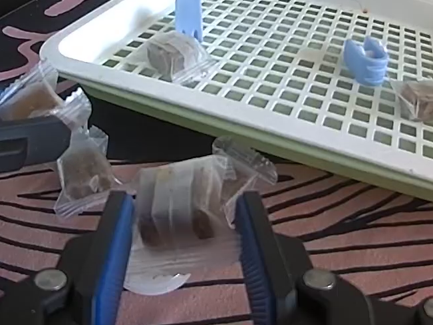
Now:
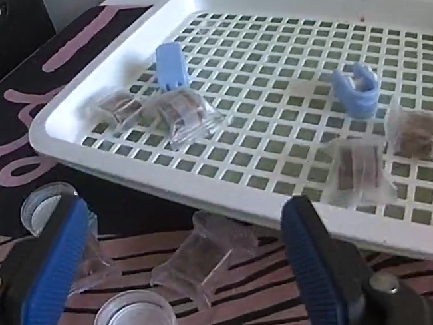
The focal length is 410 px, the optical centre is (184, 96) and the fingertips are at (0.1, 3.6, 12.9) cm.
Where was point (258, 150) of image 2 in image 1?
[273, 97]
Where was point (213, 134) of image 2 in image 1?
[228, 78]
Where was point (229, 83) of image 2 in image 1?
[241, 42]
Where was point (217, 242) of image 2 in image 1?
[239, 169]
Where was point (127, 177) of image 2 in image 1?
[153, 95]
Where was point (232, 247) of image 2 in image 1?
[255, 174]
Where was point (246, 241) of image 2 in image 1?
[268, 172]
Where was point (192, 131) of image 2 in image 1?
[207, 73]
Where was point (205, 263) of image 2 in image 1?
[225, 190]
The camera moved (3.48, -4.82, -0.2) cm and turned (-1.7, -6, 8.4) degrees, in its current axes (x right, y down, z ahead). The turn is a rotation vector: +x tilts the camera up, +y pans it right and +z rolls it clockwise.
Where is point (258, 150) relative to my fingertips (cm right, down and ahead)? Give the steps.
Same point in image 1: (273, 97)
Lens distortion: small
Without the rotation = (273, 97) rotated by (1.7, 6, -8.4) degrees = (317, 68)
Disparity in y = 68 - 150 = -82 px
Pixels from centre = 68 - 96 = -28 px
Depth = (focal length · move down - pixels from centre · move ahead) / disparity = (410 · (-4.82) - (-28) · (-0.2)) / (-82) = (-1976.2 - 5.6) / (-82) = -1981.8 / (-82) = 24.2 cm
Right of the camera = (x - centre x) · depth / focal length = (258 - 184) · 24.2 / 410 = 4.4 cm
Down from the camera = (y - centre y) · depth / focal length = (150 - 96) · 24.2 / 410 = 3.2 cm
From the fingertips = (right, down, depth) - fingertips = (4.4, 3.2, 24.2) - (0.1, 3.6, 12.9) = (4.3, -0.4, 11.3) cm
Between the fingers? no
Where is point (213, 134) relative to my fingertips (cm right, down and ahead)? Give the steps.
Same point in image 1: (228, 78)
Lens distortion: small
Without the rotation = (228, 78) rotated by (1.7, 6, -8.4) degrees = (268, 56)
Disparity in y = 56 - 134 = -78 px
Pixels from centre = 56 - 96 = -40 px
Depth = (focal length · move down - pixels from centre · move ahead) / disparity = (410 · (-4.82) - (-40) · (-0.2)) / (-78) = (-1976.2 - 8) / (-78) = -1984.2 / (-78) = 25.4 cm
Right of the camera = (x - centre x) · depth / focal length = (213 - 184) · 25.4 / 410 = 1.8 cm
Down from the camera = (y - centre y) · depth / focal length = (134 - 96) · 25.4 / 410 = 2.4 cm
From the fingertips = (right, down, depth) - fingertips = (1.8, 2.4, 25.4) - (0.1, 3.6, 12.9) = (1.7, -1.2, 12.5) cm
Between the fingers? no
